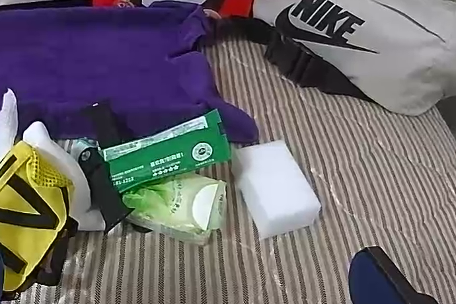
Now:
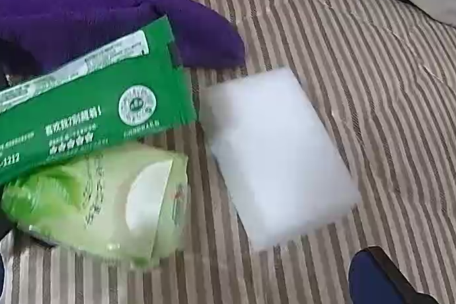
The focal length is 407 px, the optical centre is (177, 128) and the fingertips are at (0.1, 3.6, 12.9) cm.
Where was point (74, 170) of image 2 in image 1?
[164, 186]
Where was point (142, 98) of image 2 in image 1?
[205, 148]
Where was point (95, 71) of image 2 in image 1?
[177, 136]
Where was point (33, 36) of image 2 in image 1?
[132, 117]
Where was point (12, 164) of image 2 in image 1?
[129, 182]
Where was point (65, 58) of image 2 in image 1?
[156, 130]
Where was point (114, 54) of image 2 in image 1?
[188, 128]
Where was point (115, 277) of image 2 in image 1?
[182, 248]
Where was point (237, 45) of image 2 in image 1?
[254, 131]
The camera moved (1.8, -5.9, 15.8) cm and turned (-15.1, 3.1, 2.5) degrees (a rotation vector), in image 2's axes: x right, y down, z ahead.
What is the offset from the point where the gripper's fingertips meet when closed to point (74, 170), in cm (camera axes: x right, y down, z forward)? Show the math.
Same point in image 1: (164, 186)
Lens distortion: small
Without the rotation = (164, 186) rotated by (15.1, -3.1, -2.5) degrees = (142, 79)
Disparity in y = 79 - 170 = -91 px
Pixels from centre = 79 - 128 = -49 px
Depth = (focal length * move down - pixels from centre * move ahead) / disparity = (407 * (-5.9) - (-49) * 15.8) / (-91) = (-2401.3 - (-774.2)) / (-91) = -1627.1 / (-91) = 17.9 cm
Right of the camera = (x - centre x) * depth / focal length = (74 - 177) * 17.9 / 407 = -4.5 cm
Down from the camera = (y - centre y) * depth / focal length = (170 - 128) * 17.9 / 407 = 1.8 cm
Offset = (right, down, depth) - fingertips = (-4.5, 1.8, 17.9) - (0.1, 3.6, 12.9) = (-4.6, -1.8, 5.0) cm
Between the fingers? no
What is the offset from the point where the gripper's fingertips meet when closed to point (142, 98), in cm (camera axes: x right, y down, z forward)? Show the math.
Same point in image 1: (205, 148)
Lens distortion: small
Without the rotation = (205, 148) rotated by (15.1, -3.1, -2.5) degrees = (182, 39)
Disparity in y = 39 - 98 = -59 px
Pixels from centre = 39 - 128 = -89 px
Depth = (focal length * move down - pixels from centre * move ahead) / disparity = (407 * (-5.9) - (-89) * 15.8) / (-59) = (-2401.3 - (-1406.2)) / (-59) = -995.1 / (-59) = 16.9 cm
Right of the camera = (x - centre x) * depth / focal length = (142 - 177) * 16.9 / 407 = -1.5 cm
Down from the camera = (y - centre y) * depth / focal length = (98 - 128) * 16.9 / 407 = -1.2 cm
Offset = (right, down, depth) - fingertips = (-1.5, -1.2, 16.9) - (0.1, 3.6, 12.9) = (-1.6, -4.8, 4.0) cm
Between the fingers? no
